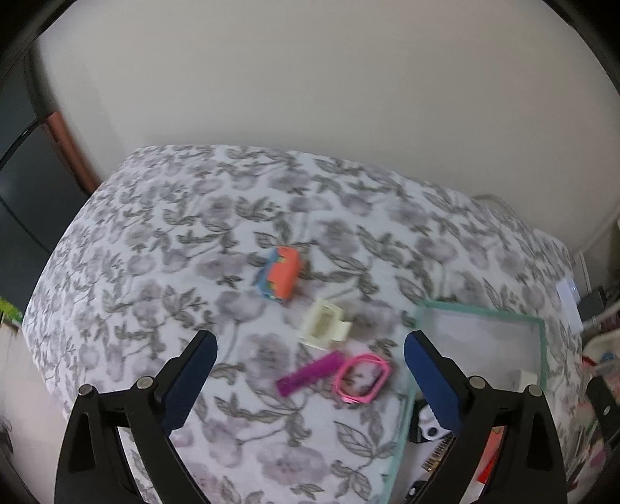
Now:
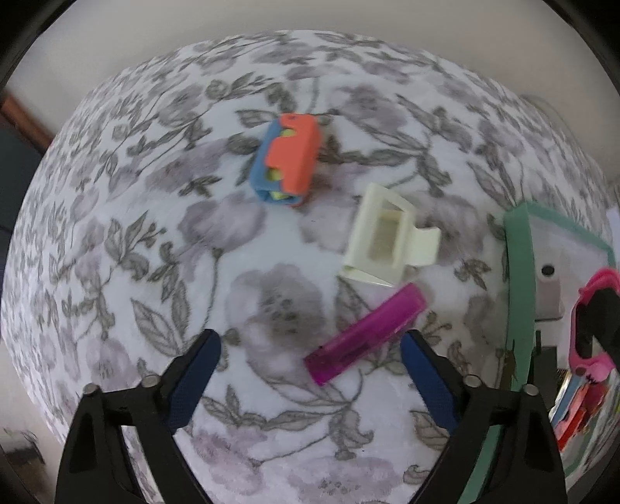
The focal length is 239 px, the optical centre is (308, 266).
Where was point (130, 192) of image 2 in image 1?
[183, 272]
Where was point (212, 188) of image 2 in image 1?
[237, 284]
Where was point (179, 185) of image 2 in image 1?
[216, 277]
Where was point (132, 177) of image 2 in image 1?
[183, 260]
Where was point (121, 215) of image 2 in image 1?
[175, 285]
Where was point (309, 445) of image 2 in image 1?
[273, 433]
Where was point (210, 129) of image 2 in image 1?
[237, 241]
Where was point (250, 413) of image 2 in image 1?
[242, 409]
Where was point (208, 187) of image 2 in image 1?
[234, 283]
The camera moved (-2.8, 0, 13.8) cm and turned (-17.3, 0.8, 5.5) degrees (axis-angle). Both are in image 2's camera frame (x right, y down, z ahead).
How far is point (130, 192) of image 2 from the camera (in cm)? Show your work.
In image 1: (183, 272)
Lens distortion: too large to triangulate
Estimated depth ≈ 16.8 cm
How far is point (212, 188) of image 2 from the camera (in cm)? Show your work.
In image 1: (237, 284)
Lens distortion: too large to triangulate
Estimated depth ≈ 16.4 cm
